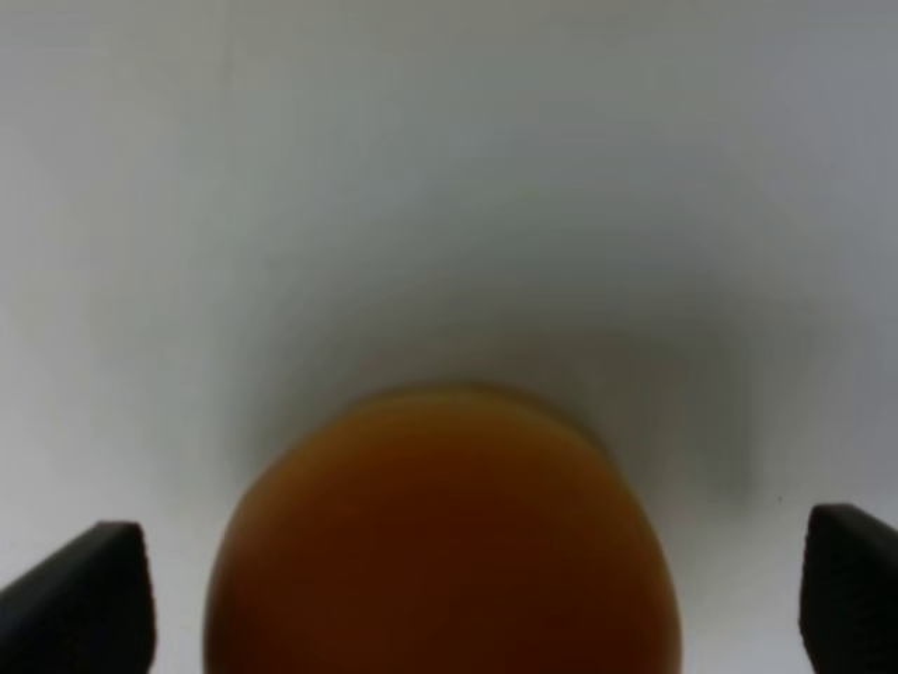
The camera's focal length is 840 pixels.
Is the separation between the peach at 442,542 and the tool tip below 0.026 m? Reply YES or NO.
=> YES
